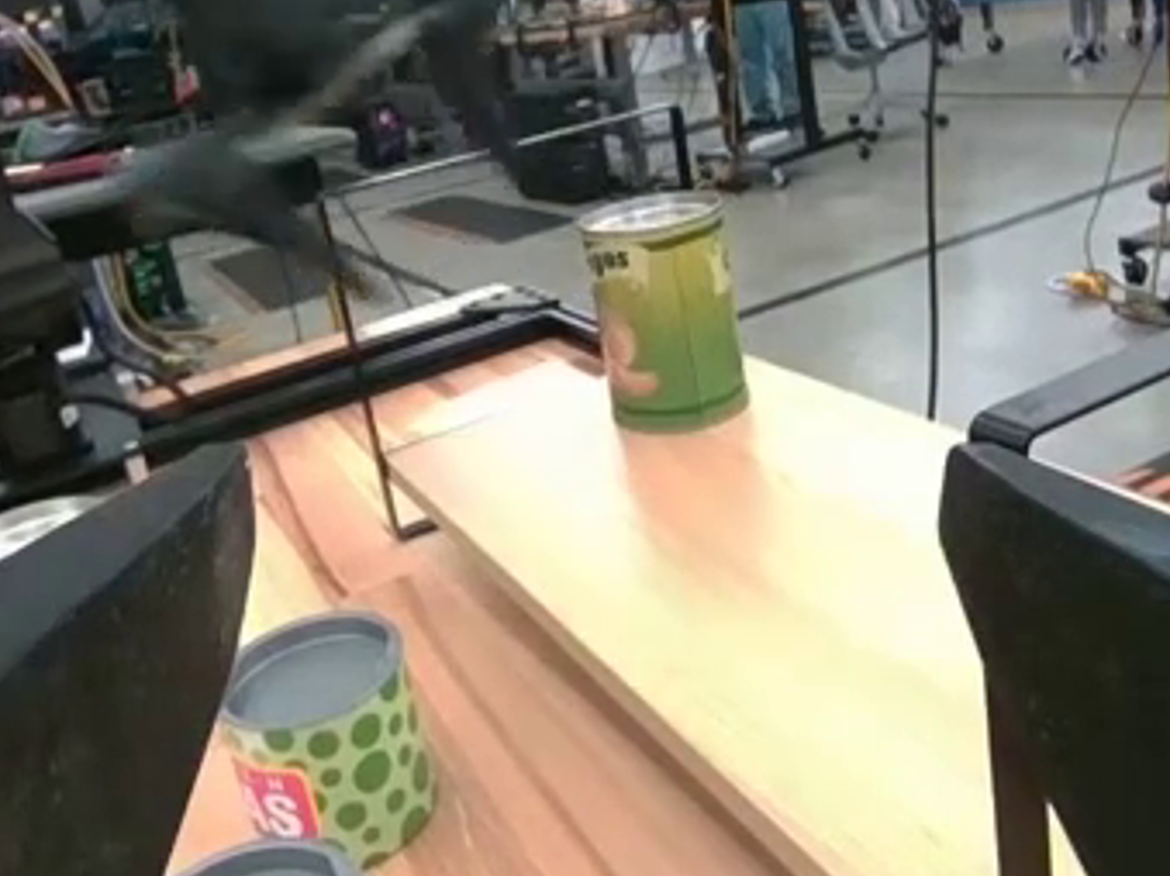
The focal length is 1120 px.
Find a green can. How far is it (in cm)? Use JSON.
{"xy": [650, 236], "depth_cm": 49.9}
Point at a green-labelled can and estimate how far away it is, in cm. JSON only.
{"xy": [322, 712], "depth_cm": 35.6}
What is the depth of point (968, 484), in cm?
10.4
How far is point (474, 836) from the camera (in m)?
0.360
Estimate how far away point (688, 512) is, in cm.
45.0
